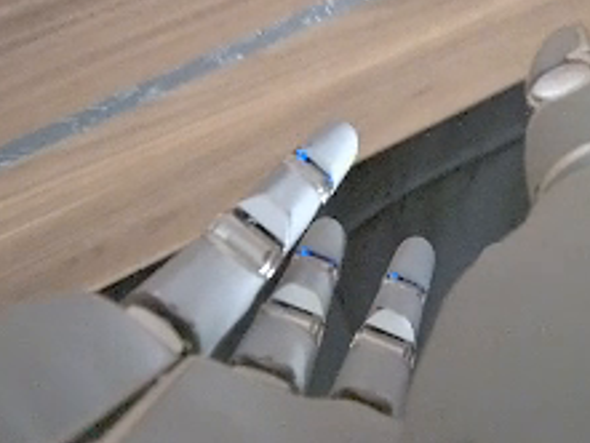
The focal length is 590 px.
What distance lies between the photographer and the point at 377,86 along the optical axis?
1.625 feet

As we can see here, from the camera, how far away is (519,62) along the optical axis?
589 millimetres

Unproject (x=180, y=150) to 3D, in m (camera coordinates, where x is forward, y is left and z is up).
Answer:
(0.445, 0.076, 0.044)

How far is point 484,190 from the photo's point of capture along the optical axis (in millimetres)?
611

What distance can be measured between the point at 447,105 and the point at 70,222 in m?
0.357

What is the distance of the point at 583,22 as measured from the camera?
1.890 ft

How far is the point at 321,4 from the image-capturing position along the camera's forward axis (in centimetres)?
36.8

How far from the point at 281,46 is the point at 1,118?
15.8cm

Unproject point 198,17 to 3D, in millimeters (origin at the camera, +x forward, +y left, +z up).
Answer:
(334, 46, 98)

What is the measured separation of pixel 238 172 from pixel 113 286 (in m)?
0.188

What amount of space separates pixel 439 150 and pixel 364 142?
0.297 ft

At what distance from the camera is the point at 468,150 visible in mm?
619

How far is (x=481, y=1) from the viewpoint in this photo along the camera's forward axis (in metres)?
0.444

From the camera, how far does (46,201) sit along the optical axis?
0.429 m

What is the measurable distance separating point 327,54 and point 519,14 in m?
0.191

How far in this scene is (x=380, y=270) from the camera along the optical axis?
595mm

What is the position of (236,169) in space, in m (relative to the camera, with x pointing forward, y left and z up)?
(0.512, 0.044, 0.038)
